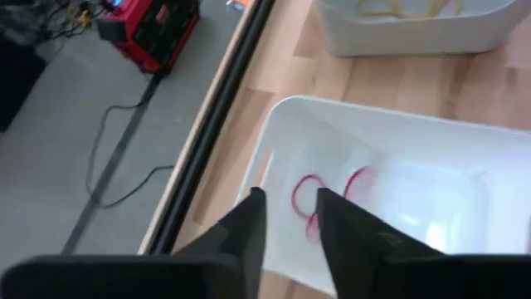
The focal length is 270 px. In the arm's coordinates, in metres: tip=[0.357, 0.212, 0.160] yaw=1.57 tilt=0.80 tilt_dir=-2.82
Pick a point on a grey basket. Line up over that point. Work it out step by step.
Grey basket: pixel (415, 24)
Spot straight below the gripper: (332, 236)
Offset right in the picture ≈ 0.097 m
Offset up in the picture ≈ 0.178 m
Picture right, in the arm's axes = (cos(yaw), sin(yaw)) = (cos(1.57), sin(1.57)) = (0.001, 1.000)
Picture up, in the arm's axes = (-sin(yaw), cos(yaw)) = (-1.000, 0.001)
Move = offset right · picture right + offset up · picture up = 0.097 · (0.001, 1.000) + 0.178 · (-1.000, 0.001) = (-0.178, 0.097) m
Target = tip + move = (0.357, 0.212) + (-0.178, 0.097) = (0.179, 0.309) m
Distance to move = √((-0.178)² + 0.097²) = 0.203 m
Lined up before moving (within 0.02 m)? 0.203 ≥ 0.02, so no
